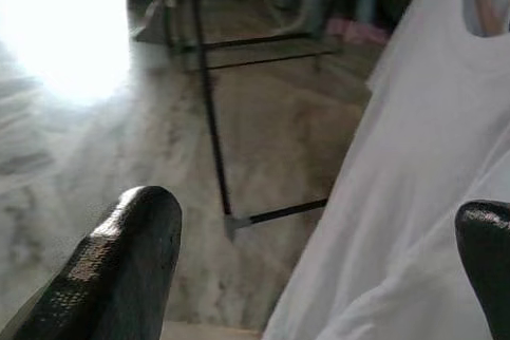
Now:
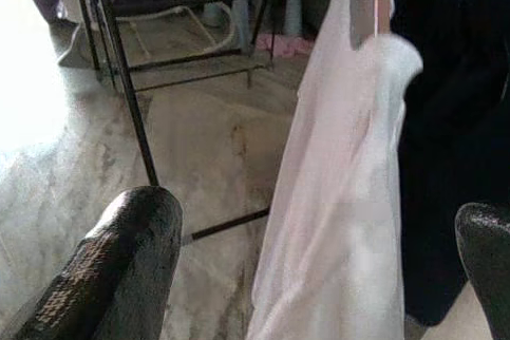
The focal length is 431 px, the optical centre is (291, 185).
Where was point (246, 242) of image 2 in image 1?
[303, 231]
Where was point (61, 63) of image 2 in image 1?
[136, 38]
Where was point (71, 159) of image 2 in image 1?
[138, 133]
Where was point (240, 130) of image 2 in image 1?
[304, 116]
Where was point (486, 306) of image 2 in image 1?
on the gripper
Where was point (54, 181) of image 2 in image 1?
[122, 152]
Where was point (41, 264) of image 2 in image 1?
hidden
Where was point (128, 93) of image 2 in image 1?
[201, 72]
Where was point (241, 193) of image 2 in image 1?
[301, 181]
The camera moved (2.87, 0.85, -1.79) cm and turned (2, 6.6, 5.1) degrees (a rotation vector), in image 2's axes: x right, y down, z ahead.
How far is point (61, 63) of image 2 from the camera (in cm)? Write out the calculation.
Match in image 1: (136, 38)
Lens distortion: small
With the camera's turn undone = (136, 38) rotated by (-2, -6.6, -5.1) degrees = (67, 65)
Parallax in x = 67 - 61 = 6 px, too small to triangulate
Estimated depth ≈ 142.5 cm
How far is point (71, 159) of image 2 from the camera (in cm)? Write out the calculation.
Match in image 1: (138, 133)
Lens distortion: small
With the camera's turn undone = (138, 133) rotated by (-2, -6.6, -5.1) degrees = (76, 163)
Parallax in x = 76 - 71 = 5 px, too small to triangulate
Estimated depth ≈ 114.6 cm
